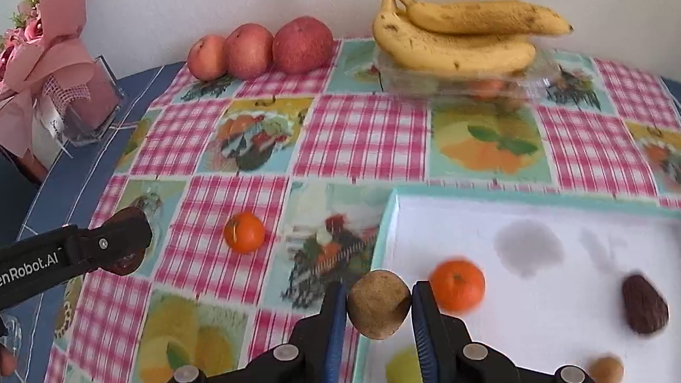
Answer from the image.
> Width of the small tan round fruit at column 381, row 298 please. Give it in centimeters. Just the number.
2.4
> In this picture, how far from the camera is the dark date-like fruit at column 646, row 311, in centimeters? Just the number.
16.9
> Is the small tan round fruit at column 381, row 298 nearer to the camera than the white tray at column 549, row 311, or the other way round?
small tan round fruit
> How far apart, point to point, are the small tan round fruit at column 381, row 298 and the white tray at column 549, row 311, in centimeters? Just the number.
16.4
